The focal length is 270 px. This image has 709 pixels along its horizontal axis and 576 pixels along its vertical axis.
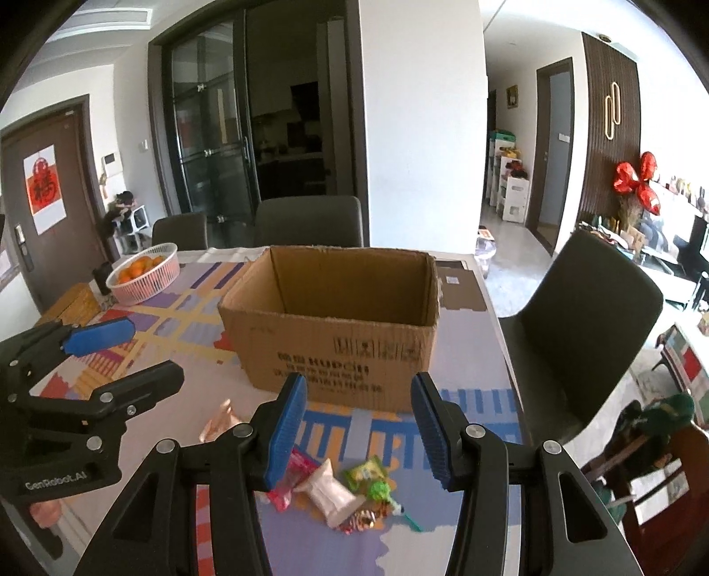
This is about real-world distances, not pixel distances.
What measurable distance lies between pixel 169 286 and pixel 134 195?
72.29 inches

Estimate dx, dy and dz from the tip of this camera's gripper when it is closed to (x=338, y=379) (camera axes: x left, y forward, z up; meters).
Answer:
(0.023, 0.165, -0.046)

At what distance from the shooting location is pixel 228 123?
1308 millimetres

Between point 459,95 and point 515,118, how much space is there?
2975 millimetres

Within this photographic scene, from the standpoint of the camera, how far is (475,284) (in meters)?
0.551

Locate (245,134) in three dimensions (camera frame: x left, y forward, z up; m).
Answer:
(0.690, 1.323, 1.043)

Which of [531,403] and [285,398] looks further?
[531,403]

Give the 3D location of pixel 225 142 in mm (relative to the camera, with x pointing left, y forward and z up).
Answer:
(863, 1394, 1055)

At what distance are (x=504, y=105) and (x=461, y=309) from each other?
14.736 feet

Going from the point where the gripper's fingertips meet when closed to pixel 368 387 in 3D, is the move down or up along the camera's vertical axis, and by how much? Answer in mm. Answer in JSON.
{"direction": "down", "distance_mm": 55}

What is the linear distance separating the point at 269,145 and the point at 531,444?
398.1 centimetres

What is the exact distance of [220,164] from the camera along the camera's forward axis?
149.2 cm

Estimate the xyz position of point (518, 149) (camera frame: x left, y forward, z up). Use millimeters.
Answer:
(-2188, 2815, 2134)

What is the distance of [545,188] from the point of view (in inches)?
101.31

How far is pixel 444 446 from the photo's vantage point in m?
0.072

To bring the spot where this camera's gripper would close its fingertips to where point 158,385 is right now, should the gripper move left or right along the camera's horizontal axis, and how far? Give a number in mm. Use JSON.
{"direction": "left", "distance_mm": 98}

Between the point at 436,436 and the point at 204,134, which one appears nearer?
the point at 436,436

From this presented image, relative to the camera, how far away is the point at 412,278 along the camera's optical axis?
36.0cm

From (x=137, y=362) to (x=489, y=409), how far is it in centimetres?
60.6

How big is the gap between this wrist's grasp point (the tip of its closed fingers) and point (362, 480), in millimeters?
182

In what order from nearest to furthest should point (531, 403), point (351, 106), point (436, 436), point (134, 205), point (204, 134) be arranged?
1. point (436, 436)
2. point (531, 403)
3. point (351, 106)
4. point (204, 134)
5. point (134, 205)

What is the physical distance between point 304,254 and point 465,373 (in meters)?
0.284

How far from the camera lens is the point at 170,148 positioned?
140.4cm

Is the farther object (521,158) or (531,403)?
(521,158)

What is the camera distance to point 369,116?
1095mm

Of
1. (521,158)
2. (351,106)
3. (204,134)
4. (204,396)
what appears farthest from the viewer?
(521,158)

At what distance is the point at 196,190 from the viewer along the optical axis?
1.645 m
